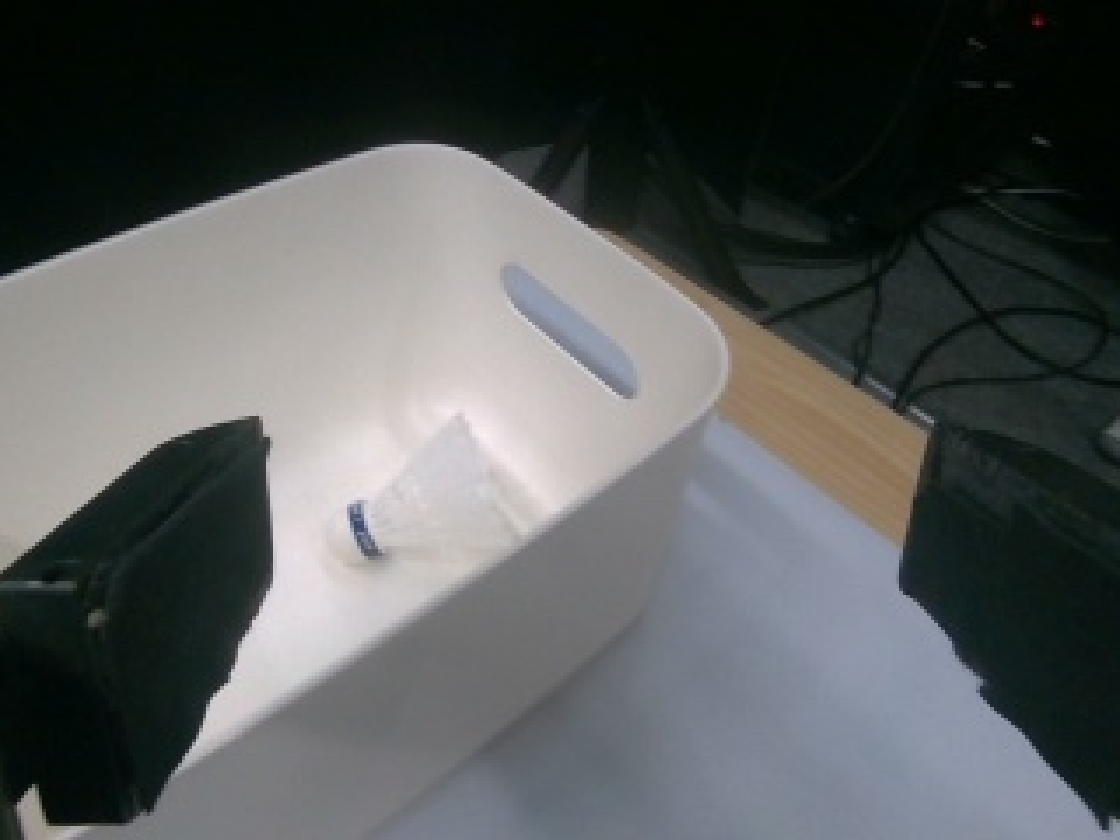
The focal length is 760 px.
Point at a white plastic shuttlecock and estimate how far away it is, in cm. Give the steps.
Position in the image: (435, 516)
Opposite edges: (336, 552), (493, 474)
Span in the image = √((493 − 336)² + (552 − 474)²) = 175 px
Actual span ≈ 8.1 cm
Depth = focal length × actual span ÷ span in the image = 760 × 8.1 ÷ 175 = 35.2 cm
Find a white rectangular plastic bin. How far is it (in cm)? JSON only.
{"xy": [302, 306], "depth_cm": 33.2}
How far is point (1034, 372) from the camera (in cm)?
132.7
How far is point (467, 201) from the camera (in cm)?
31.8
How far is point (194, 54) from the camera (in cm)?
110.5
